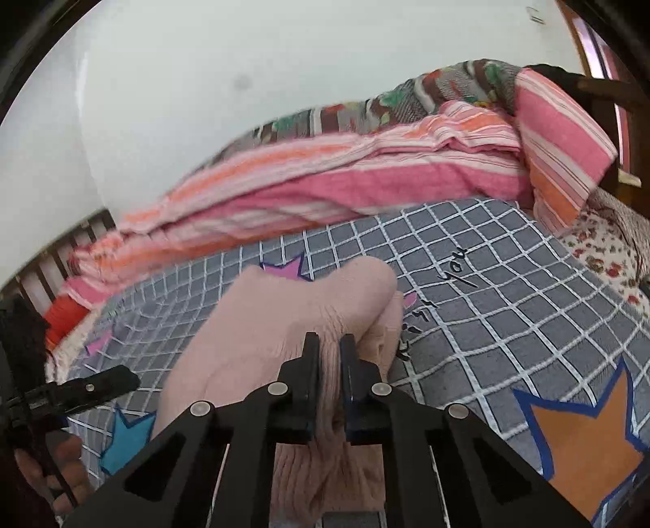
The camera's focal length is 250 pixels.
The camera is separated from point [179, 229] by 20.7 inches.
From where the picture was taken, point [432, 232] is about 13.8 inches away.
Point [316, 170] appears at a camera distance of 17.0 inches.
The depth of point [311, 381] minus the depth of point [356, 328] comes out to -2.0 inches.
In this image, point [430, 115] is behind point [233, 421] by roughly 13.9 inches.
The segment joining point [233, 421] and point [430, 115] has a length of 22.8 inches.
